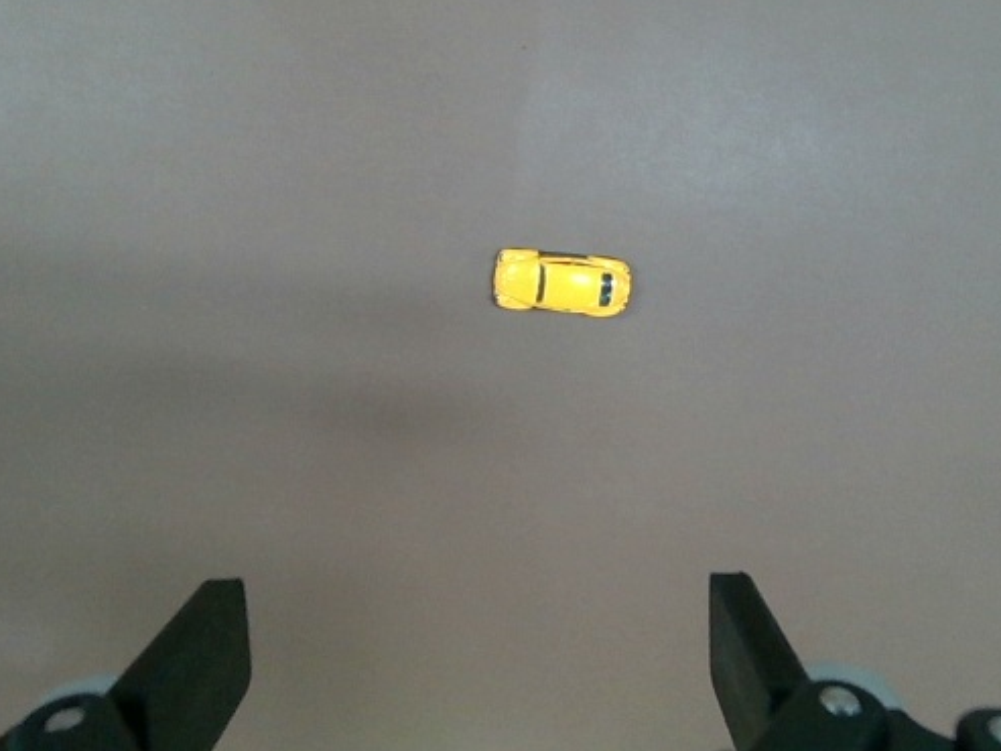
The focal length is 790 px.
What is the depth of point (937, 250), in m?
0.612
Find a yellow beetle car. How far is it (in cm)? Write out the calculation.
Location: (530, 279)
Opposite edges: (493, 277), (629, 288)
Span in pixels = √((629 − 493)² + (288 − 277)²) = 136 px
Physical span ≈ 10.3 cm
Distance from the camera = focal length × physical span ÷ span in pixels = 790 × 10.3 ÷ 136 = 59.8 cm
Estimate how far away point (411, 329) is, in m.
0.634
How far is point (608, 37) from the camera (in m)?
0.601
